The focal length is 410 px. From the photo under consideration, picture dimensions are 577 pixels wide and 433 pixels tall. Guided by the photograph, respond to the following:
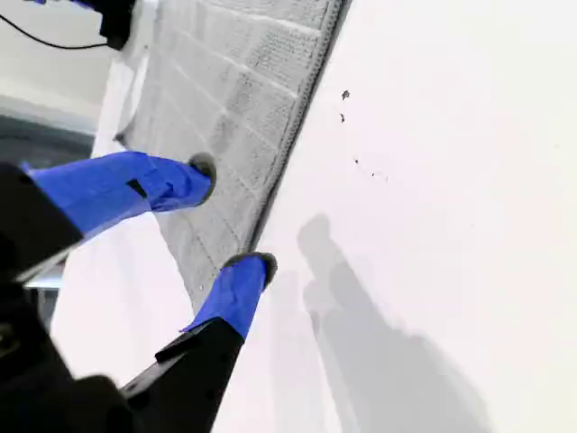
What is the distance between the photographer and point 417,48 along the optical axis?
0.447ft

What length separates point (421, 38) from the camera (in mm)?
135

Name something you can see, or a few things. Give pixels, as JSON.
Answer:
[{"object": "towel", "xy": [234, 81]}]
